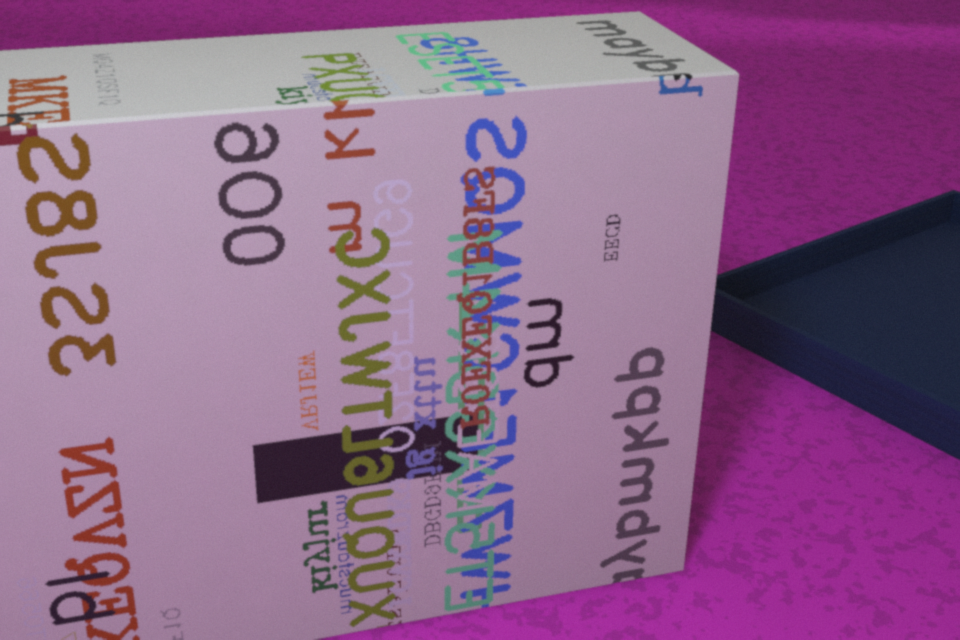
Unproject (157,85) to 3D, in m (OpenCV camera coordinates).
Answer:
(-0.075, -0.054, 0.301)

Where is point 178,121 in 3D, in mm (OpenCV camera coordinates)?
(-66, -43, 284)

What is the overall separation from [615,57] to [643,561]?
0.149 m

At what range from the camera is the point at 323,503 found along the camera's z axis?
340 mm

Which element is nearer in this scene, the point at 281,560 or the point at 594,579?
the point at 281,560

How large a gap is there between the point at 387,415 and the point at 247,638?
0.076m

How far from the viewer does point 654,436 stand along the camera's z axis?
1.192 feet

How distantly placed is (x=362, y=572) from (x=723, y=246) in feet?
1.008

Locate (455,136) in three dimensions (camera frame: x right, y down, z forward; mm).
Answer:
(-6, -43, 304)

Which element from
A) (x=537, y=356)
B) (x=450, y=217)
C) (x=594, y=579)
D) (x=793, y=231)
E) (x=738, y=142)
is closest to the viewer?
(x=450, y=217)

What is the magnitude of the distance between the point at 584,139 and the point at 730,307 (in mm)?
218

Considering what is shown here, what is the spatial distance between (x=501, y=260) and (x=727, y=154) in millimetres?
64

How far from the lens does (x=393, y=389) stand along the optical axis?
331mm

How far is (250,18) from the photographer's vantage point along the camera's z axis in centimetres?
95.5

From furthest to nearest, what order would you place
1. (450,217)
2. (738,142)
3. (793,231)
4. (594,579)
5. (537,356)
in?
(738,142) > (793,231) > (594,579) > (537,356) > (450,217)

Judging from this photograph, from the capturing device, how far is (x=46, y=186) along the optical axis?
0.923 feet

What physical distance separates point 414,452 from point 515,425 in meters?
0.028

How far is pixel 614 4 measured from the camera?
1012 mm

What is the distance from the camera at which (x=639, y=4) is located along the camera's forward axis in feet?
3.323

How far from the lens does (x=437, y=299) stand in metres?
0.323

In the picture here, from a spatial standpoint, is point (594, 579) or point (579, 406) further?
point (594, 579)

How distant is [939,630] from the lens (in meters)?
0.369

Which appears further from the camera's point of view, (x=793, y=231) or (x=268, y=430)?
(x=793, y=231)
